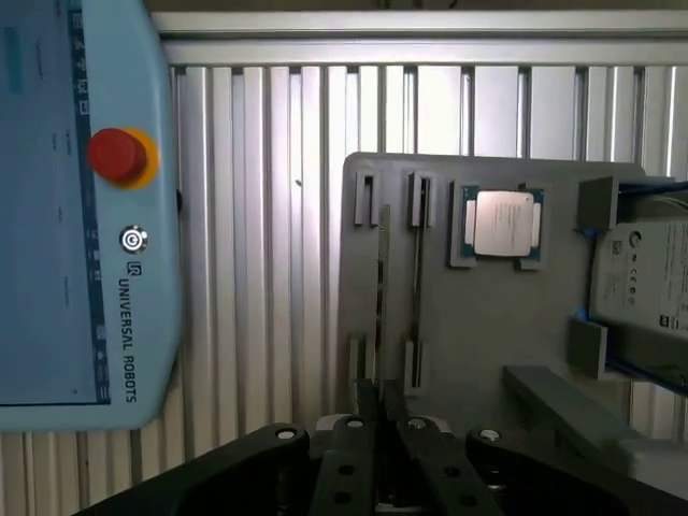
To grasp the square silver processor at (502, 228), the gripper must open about 4.8 cm.
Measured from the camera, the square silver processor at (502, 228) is 27.6 cm away.
